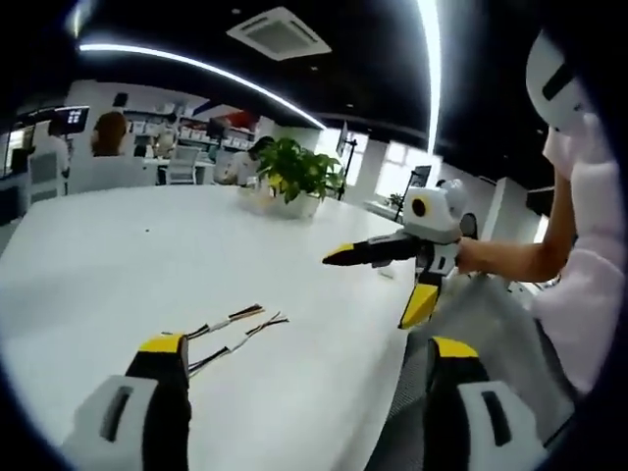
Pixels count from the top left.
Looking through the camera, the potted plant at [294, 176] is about 0.752 metres away.
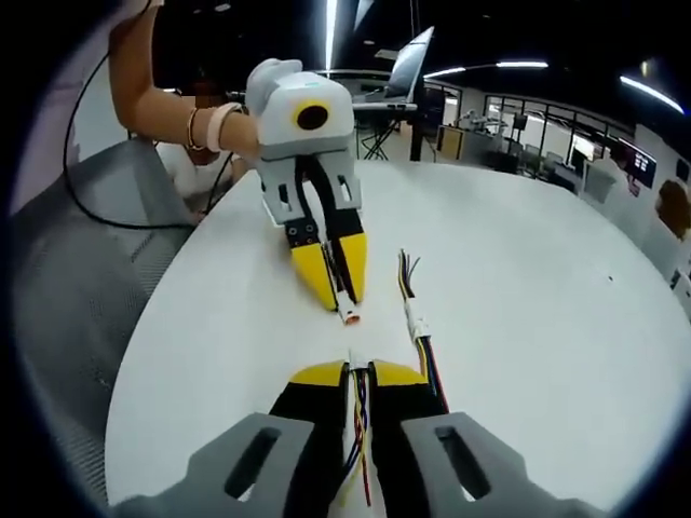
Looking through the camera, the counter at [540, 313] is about 0.151 metres away.
